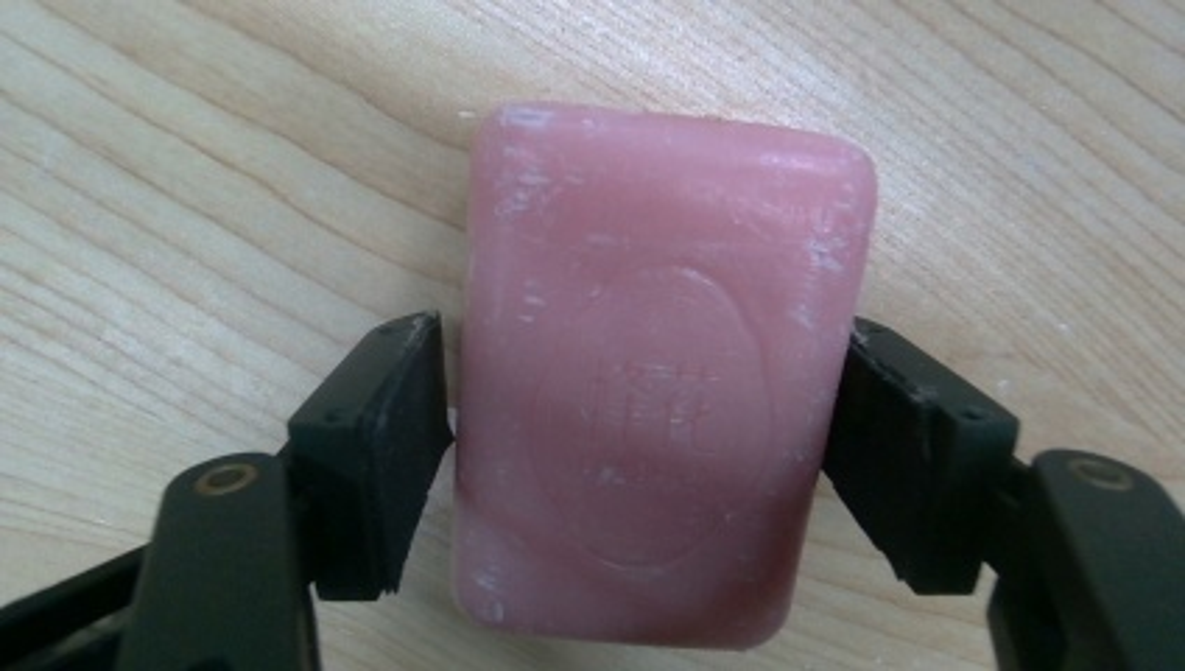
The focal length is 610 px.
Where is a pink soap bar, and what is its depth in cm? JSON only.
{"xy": [669, 230], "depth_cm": 6.7}
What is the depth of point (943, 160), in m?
0.10
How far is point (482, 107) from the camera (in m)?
0.09
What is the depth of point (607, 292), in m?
0.07
